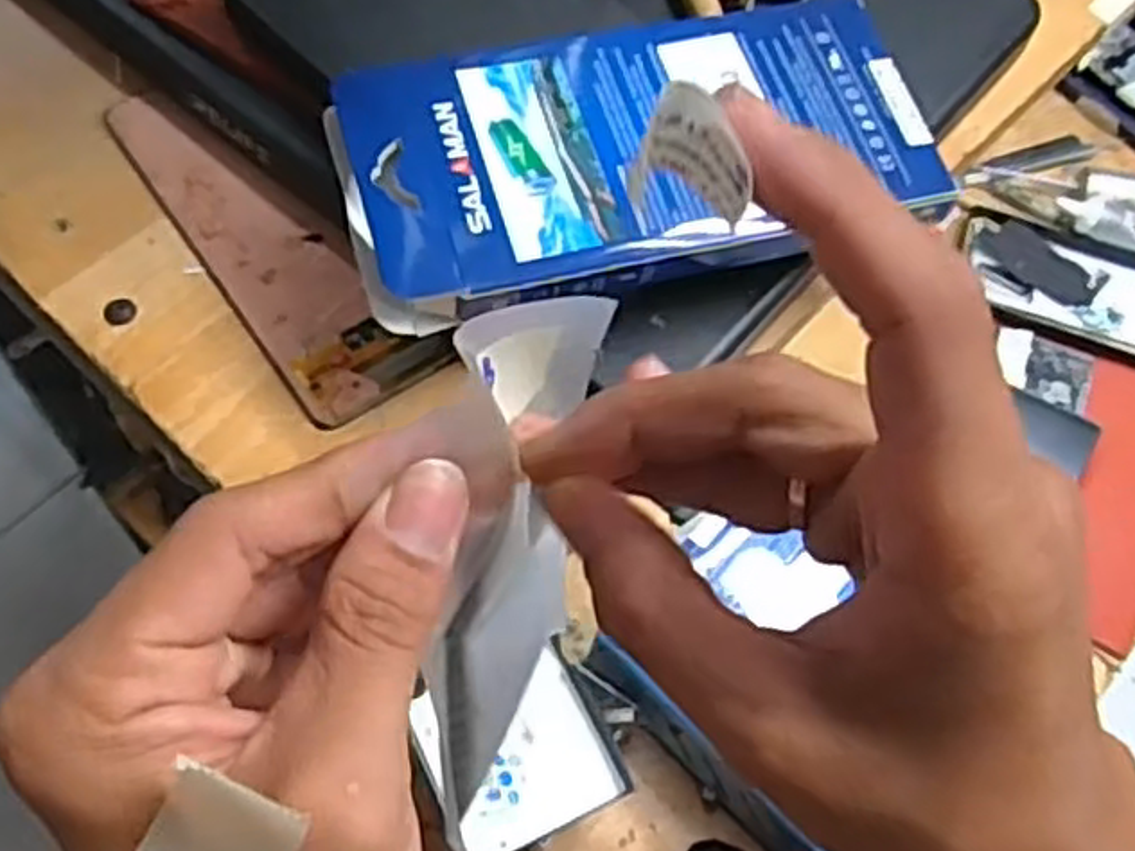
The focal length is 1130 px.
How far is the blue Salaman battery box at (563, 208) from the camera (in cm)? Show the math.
Endpoints: (347, 217), (918, 105)
Actual size: about 18.1 cm
Size in pixels = sqrt((918 - 347)^2 + (217 - 105)^2) = 582 px
Depth = focal length * actual size / size in pixels = 1130 * 18.1 / 582 = 35.1 cm
